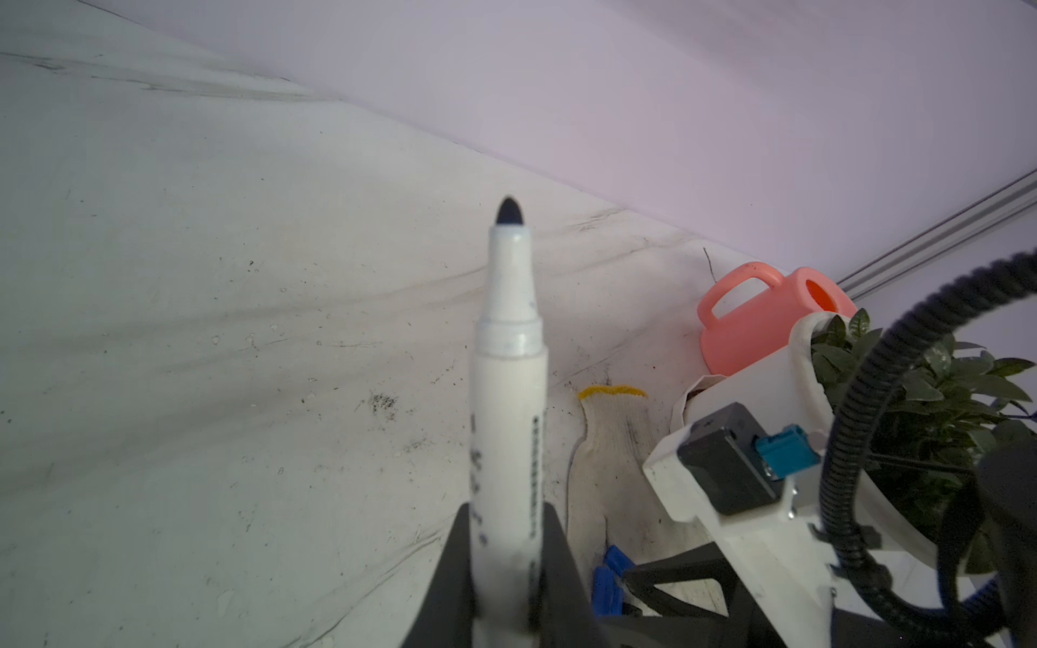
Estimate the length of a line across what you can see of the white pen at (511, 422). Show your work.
True span ~ 1.2 cm
Endpoints: (471, 421), (544, 424)
Span in the image = sqrt((544 - 471)**2 + (424 - 421)**2) = 73 px
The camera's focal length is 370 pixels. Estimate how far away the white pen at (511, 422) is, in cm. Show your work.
Distance from the camera = focal length * true span / span in the image = 370 * 1.2 / 73 = 6.1 cm
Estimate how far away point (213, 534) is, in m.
0.198
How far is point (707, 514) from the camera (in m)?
0.155
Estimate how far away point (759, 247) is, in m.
0.585
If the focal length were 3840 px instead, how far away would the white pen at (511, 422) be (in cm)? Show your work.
Distance from the camera = focal length * true span / span in the image = 3840 * 1.2 / 73 = 63.1 cm
